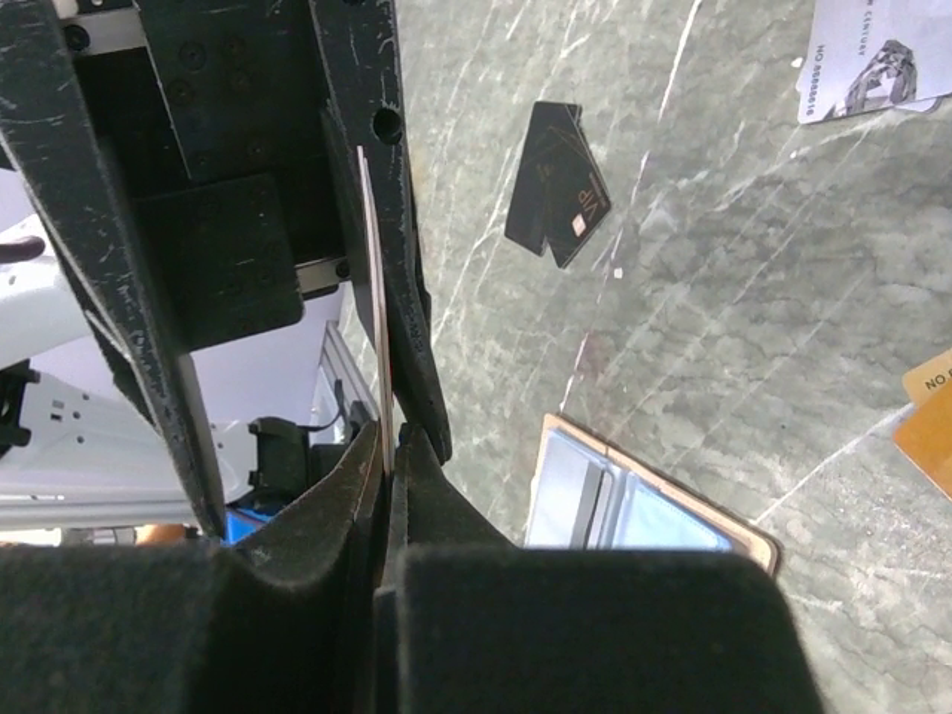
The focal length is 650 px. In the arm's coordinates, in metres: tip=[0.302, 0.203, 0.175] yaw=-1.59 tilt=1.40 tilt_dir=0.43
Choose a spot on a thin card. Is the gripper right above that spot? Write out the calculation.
Thin card: pixel (885, 60)
Where the gripper would land: (397, 435)
Gap right in the image ≈ 0.027 m
Gap up in the image ≈ 0.128 m
Image right, in the arm's axes = (cos(yaw), sin(yaw)) = (cos(-1.59), sin(-1.59)) = (-0.019, -1.000)
Image up, in the arm's axes = (-sin(yaw), cos(yaw)) = (1.000, -0.019)
Move = gap right × image right + gap up × image up = 0.027 × (-0.019, -1.000) + 0.128 × (1.000, -0.019) = (0.127, -0.029) m
New position = tip + move = (0.302, 0.203) + (0.127, -0.029) = (0.429, 0.174) m
Length of the move = √(0.127² + (-0.029)²) = 0.130 m
Lined up (within 0.02 m)? 0.130 ≥ 0.02, so no
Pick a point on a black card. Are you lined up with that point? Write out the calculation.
Black card: pixel (561, 204)
Where the gripper would land: (397, 435)
Gap right in the image ≈ -0.157 m (as if seen from straight overhead; perspective puts the point's pixel right of the landing spot)
Gap up in the image ≈ 0.158 m
Image right, in the arm's axes = (cos(yaw), sin(yaw)) = (cos(-1.59), sin(-1.59)) = (-0.019, -1.000)
Image up, in the arm's axes = (-sin(yaw), cos(yaw)) = (1.000, -0.019)
Move = gap right × image right + gap up × image up = -0.157 × (-0.019, -1.000) + 0.158 × (1.000, -0.019) = (0.161, 0.154) m
New position = tip + move = (0.302, 0.203) + (0.161, 0.154) = (0.463, 0.357) m
Length of the move = √(0.161² + 0.154²) = 0.223 m
Lined up (within 0.02 m)? 0.223 ≥ 0.02, so no
